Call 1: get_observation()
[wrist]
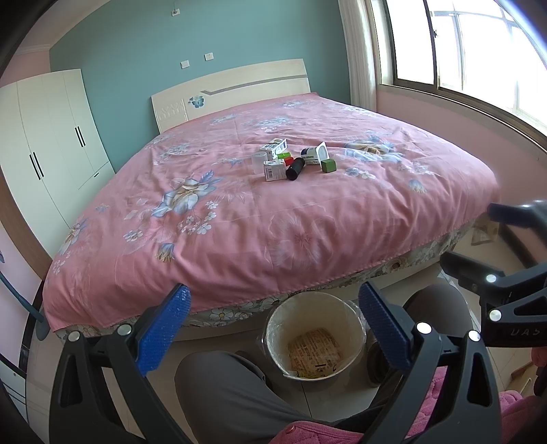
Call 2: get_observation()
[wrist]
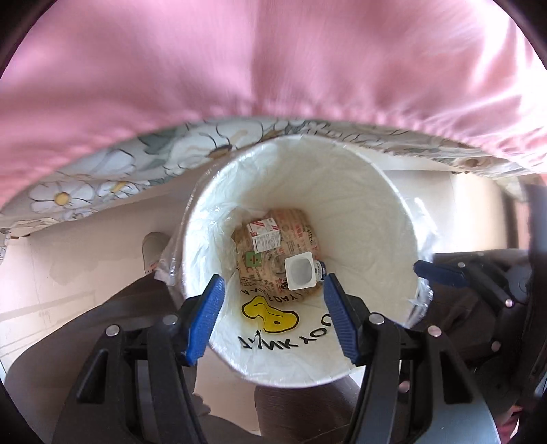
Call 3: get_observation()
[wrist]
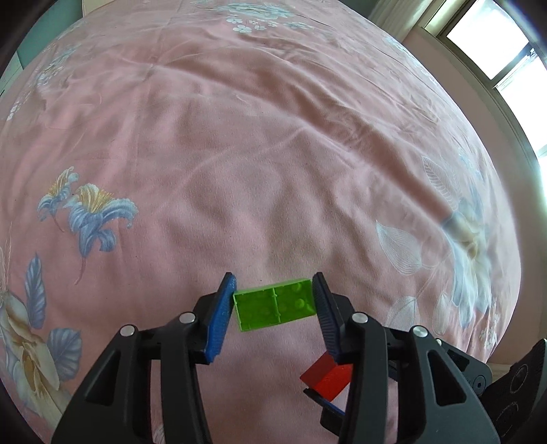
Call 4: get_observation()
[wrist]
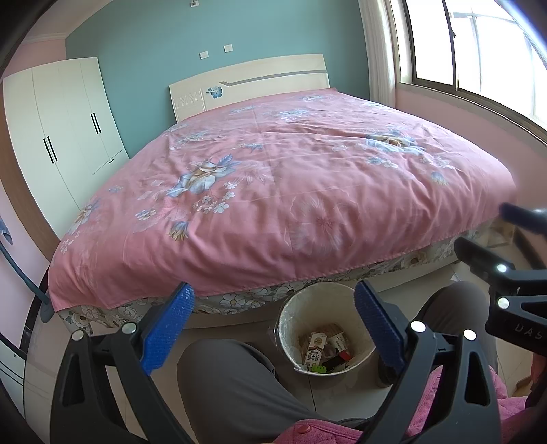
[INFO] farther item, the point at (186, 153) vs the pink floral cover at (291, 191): point at (186, 153)
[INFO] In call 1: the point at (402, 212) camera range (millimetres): 422
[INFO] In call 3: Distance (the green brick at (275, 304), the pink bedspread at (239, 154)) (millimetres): 128
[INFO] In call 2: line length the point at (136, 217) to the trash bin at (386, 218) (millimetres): 491
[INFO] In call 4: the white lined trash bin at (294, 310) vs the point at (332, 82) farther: point at (332, 82)
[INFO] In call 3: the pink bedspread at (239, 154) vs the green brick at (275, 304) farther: pink bedspread
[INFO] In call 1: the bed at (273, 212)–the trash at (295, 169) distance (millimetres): 153
